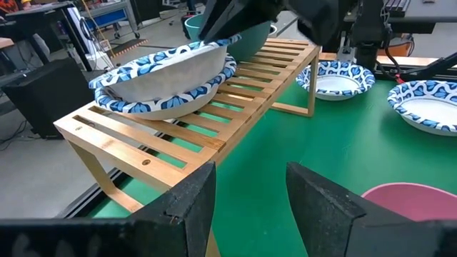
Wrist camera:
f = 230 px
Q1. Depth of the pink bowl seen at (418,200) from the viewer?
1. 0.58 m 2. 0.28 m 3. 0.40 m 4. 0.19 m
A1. 2

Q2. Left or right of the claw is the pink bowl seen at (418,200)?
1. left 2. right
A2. 2

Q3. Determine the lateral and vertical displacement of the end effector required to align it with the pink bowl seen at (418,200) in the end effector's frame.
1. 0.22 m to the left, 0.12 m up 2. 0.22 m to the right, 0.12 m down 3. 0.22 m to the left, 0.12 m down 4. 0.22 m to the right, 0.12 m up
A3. 2

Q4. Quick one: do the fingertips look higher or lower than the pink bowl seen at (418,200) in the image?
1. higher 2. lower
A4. 1

